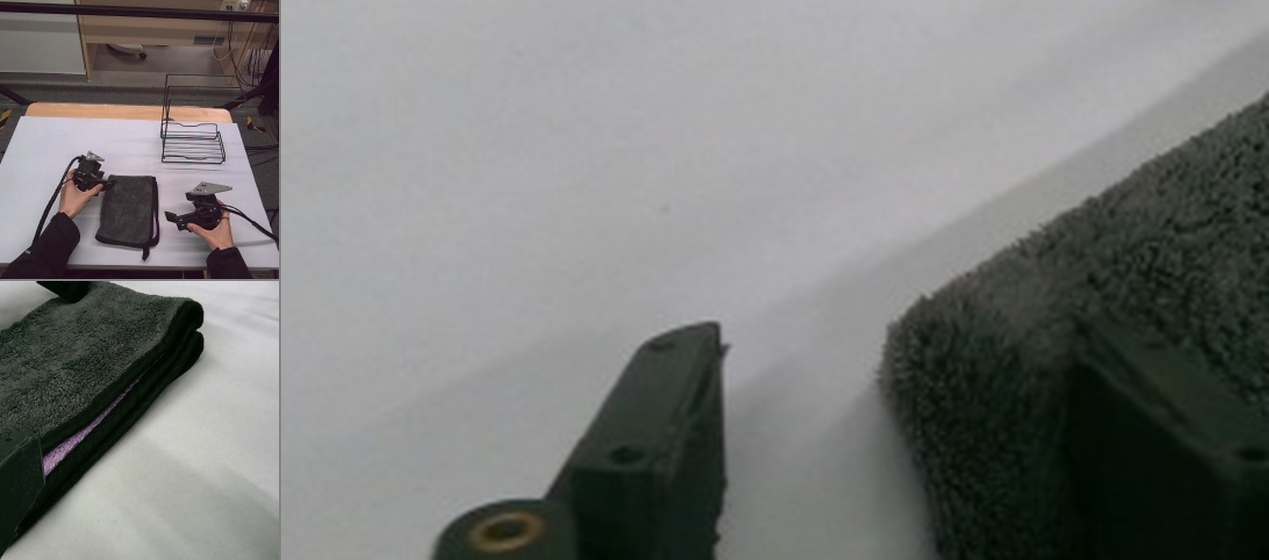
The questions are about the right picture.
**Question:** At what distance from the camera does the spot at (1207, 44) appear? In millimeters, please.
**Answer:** 165 millimeters.

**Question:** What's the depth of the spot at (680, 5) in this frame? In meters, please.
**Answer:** 0.154 meters.

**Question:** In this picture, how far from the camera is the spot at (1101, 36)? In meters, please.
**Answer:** 0.163 meters.

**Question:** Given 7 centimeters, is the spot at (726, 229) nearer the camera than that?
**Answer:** No.

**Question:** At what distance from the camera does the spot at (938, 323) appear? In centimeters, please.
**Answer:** 9.6 centimeters.

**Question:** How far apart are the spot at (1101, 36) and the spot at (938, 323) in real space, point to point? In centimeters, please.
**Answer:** 9.6 centimeters.

